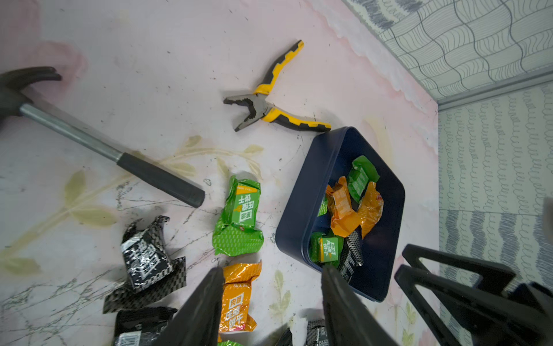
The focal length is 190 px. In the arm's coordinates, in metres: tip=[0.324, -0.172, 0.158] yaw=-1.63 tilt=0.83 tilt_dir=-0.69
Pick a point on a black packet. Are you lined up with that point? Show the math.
Black packet: at (140, 325)
Spot straight below the gripper: (202, 237)
Offset right in the image ≈ -0.050 m
Offset up in the image ≈ -0.061 m
Image right, in the arm's axes = (cos(yaw), sin(yaw)) = (cos(-1.63), sin(-1.63)) = (-0.059, -0.998)
Image up, in the arm's axes = (-sin(yaw), cos(yaw)) = (0.998, -0.059)
Move = offset right × image right + offset up × image up = -0.050 × (-0.059, -0.998) + (-0.061) × (0.998, -0.059) = (-0.058, 0.053) m
New position = tip + move = (0.324, -0.172) + (-0.058, 0.053) = (0.266, -0.119) m
Distance to move = √((-0.058)² + 0.053²) = 0.079 m
Lined up (within 0.02 m)? 0.079 ≥ 0.02, so no
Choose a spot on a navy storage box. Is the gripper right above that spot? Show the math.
Navy storage box: at (338, 146)
Spot straight below the gripper: (202, 237)
Offset right in the image ≈ 0.150 m
Offset up in the image ≈ 0.102 m
Image right, in the arm's axes = (cos(yaw), sin(yaw)) = (cos(-1.63), sin(-1.63)) = (-0.059, -0.998)
Image up, in the arm's axes = (-sin(yaw), cos(yaw)) = (0.998, -0.059)
Move = offset right × image right + offset up × image up = 0.150 × (-0.059, -0.998) + 0.102 × (0.998, -0.059) = (0.093, -0.156) m
New position = tip + move = (0.324, -0.172) + (0.093, -0.156) = (0.417, -0.328) m
Distance to move = √(0.093² + (-0.156)²) = 0.182 m
Lined up (within 0.02 m)? 0.182 ≥ 0.02, so no
